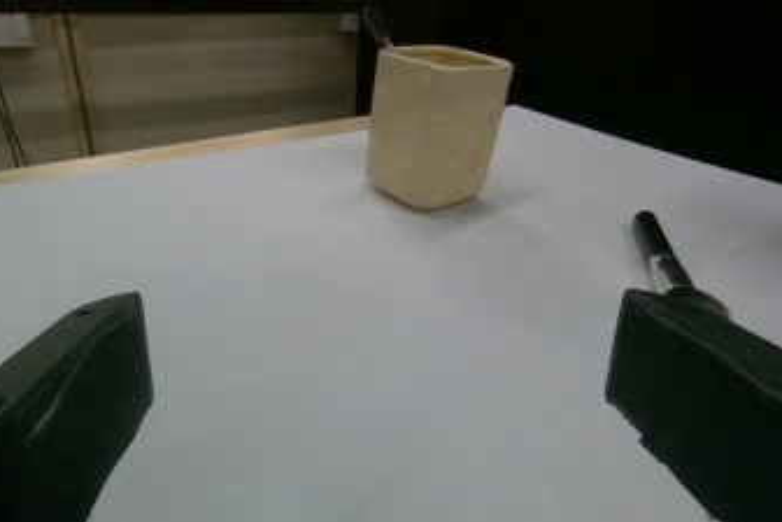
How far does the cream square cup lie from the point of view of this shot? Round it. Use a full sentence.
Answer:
The cream square cup sits 34 cm from the camera.
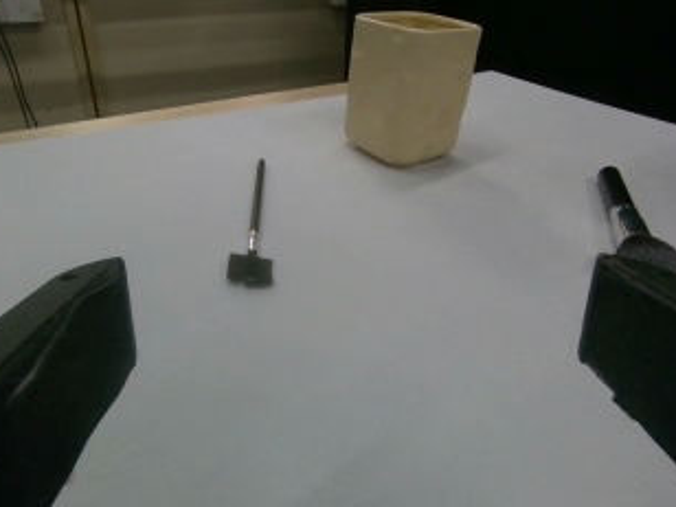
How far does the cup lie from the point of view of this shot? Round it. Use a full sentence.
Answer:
The cup sits 34 cm from the camera.
